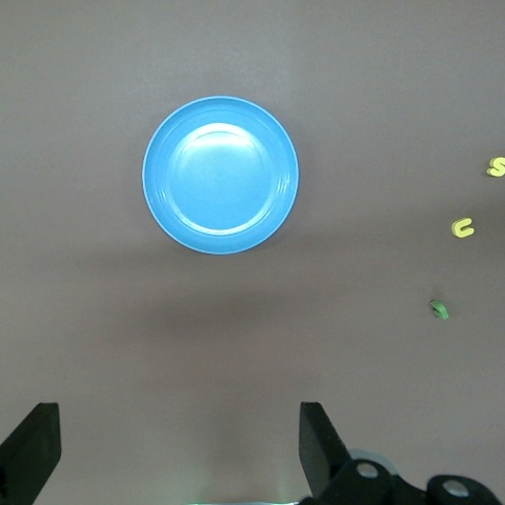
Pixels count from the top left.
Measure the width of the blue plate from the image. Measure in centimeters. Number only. 19.7
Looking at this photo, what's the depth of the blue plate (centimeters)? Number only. 53.1
